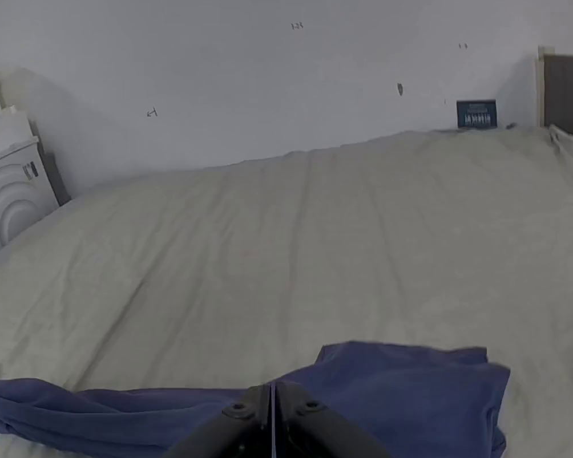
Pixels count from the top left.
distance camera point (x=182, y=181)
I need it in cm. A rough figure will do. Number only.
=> 105
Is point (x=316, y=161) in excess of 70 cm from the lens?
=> yes
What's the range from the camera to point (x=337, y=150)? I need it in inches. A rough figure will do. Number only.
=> 41
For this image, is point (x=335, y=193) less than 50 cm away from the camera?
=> no
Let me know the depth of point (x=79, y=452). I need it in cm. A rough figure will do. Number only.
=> 23
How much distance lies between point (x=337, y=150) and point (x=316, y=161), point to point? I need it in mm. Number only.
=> 125
